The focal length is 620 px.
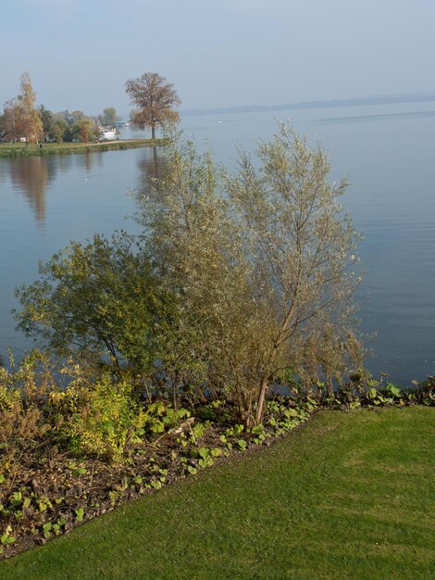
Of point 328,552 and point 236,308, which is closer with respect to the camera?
point 328,552

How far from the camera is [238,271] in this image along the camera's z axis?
34.6ft

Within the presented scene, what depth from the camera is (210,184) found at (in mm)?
11672

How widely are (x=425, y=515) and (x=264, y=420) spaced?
156 inches

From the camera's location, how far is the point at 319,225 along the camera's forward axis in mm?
10797

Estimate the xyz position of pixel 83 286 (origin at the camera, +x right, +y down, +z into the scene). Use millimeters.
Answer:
(-2475, -60, 11484)

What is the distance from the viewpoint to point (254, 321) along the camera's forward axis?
10688 mm

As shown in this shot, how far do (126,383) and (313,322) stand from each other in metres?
3.72

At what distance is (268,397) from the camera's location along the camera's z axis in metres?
13.0

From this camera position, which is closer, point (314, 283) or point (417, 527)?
point (417, 527)

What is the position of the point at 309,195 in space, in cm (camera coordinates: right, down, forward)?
(160, -164, 1075)

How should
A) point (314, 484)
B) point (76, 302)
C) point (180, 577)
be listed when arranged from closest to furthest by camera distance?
point (180, 577)
point (314, 484)
point (76, 302)

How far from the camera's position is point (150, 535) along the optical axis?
8.41 metres

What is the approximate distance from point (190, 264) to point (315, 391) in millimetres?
4538

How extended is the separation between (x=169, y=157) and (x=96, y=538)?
22.6 feet

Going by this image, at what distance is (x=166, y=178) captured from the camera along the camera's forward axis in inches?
468

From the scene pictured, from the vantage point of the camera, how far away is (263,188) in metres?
11.2

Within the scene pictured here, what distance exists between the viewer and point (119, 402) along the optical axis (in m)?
9.95

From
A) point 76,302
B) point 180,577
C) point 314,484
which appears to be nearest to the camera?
point 180,577

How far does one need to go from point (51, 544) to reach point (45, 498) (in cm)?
86

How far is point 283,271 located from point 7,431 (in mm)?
5193

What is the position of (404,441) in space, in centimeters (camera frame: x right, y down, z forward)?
(327, 264, 1084)

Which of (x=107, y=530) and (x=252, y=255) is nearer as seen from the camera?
(x=107, y=530)
